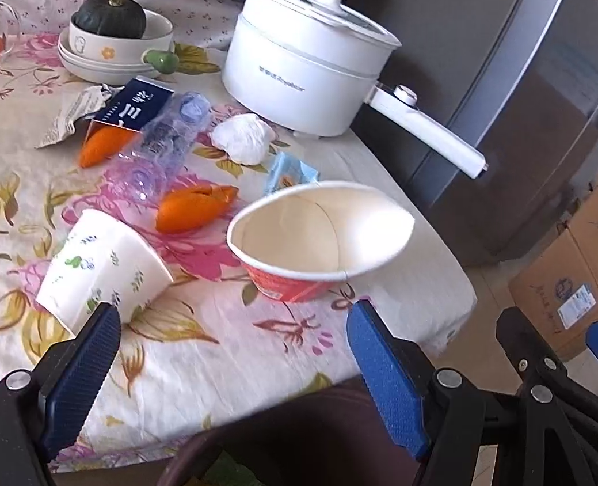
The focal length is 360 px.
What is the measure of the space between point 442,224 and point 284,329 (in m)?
0.51

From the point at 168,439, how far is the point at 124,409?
3.7 cm

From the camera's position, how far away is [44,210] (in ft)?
0.81

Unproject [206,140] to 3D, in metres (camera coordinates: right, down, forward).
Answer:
(-0.108, -0.122, 0.397)

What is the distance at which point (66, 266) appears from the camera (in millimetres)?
196

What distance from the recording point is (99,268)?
0.665 ft

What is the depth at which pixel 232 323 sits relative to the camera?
0.26 meters

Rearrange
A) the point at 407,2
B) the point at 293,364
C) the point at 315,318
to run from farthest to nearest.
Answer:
1. the point at 407,2
2. the point at 315,318
3. the point at 293,364

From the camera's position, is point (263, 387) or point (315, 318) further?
point (315, 318)

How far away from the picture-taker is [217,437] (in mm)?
221

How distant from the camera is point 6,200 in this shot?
0.23 m

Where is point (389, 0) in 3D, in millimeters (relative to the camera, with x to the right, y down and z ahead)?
(224, -515, 627)

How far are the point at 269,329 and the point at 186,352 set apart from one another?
2.68 inches

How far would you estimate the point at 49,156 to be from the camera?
28.2cm

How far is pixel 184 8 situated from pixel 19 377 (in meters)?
0.64

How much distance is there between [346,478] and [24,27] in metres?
0.84

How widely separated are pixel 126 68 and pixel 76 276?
1.003 ft

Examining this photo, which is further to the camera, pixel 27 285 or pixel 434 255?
pixel 434 255

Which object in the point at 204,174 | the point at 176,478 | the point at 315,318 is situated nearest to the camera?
the point at 176,478

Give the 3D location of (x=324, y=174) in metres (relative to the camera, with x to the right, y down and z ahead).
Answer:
(0.034, -0.087, 0.449)

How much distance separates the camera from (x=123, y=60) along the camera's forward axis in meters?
0.36

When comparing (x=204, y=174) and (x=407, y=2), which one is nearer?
(x=204, y=174)

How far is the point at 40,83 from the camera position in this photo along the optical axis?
0.34 m
